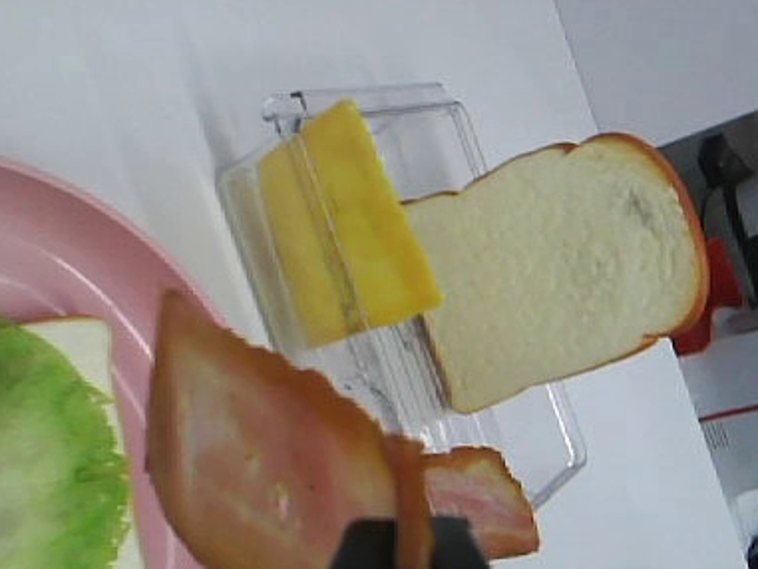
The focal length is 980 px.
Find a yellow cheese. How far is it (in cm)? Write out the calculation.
Position in the image: (353, 259)
Opposite edges: (300, 133), (377, 325)
Apparent size = √((377 - 300)² + (325 - 133)²) = 207 px
Real size ≈ 7.6 cm
Distance from the camera = focal length × real size / apparent size = 980 × 7.6 / 207 = 36.0 cm
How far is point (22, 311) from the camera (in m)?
0.302
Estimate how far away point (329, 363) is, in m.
0.385
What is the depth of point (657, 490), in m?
0.655
